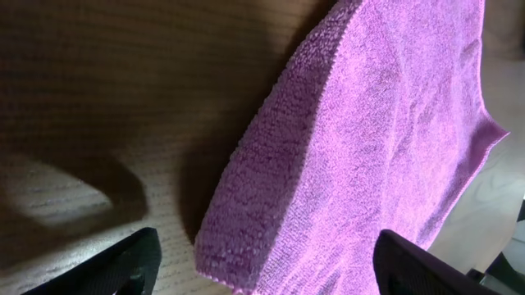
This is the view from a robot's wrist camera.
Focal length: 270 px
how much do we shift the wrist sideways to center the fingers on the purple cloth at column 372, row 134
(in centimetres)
Around 7.7 centimetres to the right.
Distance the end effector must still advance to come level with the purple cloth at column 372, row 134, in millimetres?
I'd say 103 millimetres.
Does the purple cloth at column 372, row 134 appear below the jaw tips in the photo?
No.
